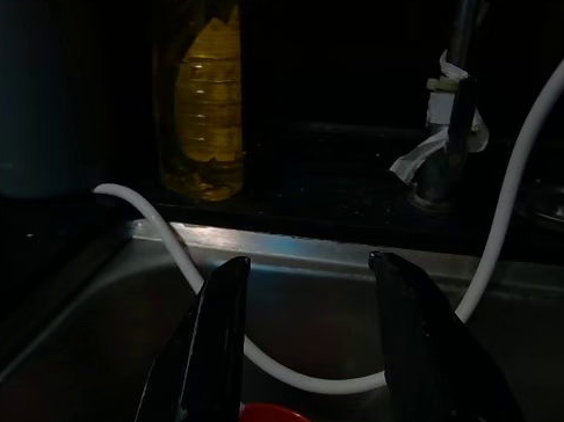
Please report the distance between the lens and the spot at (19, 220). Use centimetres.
37.2cm

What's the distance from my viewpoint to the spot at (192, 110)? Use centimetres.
40.2cm

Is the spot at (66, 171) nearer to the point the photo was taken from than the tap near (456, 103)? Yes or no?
no

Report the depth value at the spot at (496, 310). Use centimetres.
35.4cm

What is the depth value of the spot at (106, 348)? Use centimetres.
35.1cm

